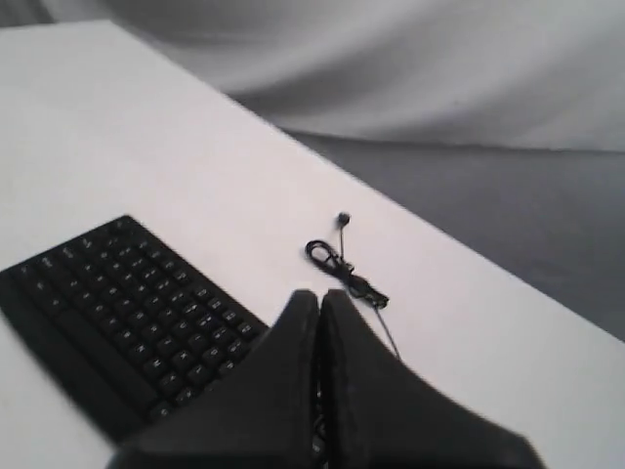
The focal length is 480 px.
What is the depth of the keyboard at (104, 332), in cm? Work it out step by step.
Real size ≈ 14.7 cm
Endpoints: (56, 377), (184, 261)
Apparent size = √((184 - 56)² + (377 - 261)²) = 173 px
Distance from the camera = focal length · real size / apparent size = 480 · 14.7 / 173 = 40.8 cm
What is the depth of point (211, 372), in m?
0.387
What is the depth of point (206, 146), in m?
0.696
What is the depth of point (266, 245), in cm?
55.5
